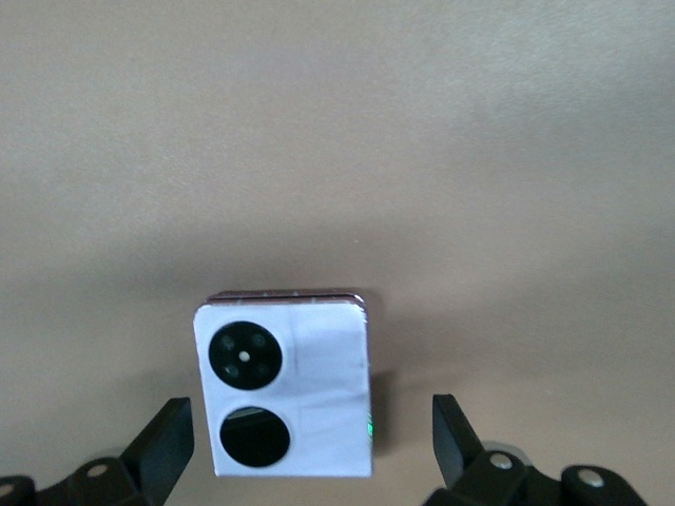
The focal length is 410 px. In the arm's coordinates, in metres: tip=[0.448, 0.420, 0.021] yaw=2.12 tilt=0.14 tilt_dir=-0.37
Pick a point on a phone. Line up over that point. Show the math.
Phone: pixel (286, 386)
Spot straight below the gripper: (315, 396)
Error right in the image ≈ -0.013 m
Error up in the image ≈ 0.004 m
Image right, in the arm's axes = (cos(yaw), sin(yaw)) = (cos(2.12), sin(2.12)) = (-0.522, 0.853)
Image up, in the arm's axes = (-sin(yaw), cos(yaw)) = (-0.853, -0.522)
Move = error right × image right + error up × image up = -0.013 × (-0.522, 0.853) + 0.004 × (-0.853, -0.522) = (0.003, -0.013) m
New position = tip + move = (0.448, 0.420) + (0.003, -0.013) = (0.451, 0.407) m
Distance to move = √(0.003² + (-0.013)²) = 0.013 m
Lined up before moving (within 0.02 m)? 0.013 < 0.02, so yes
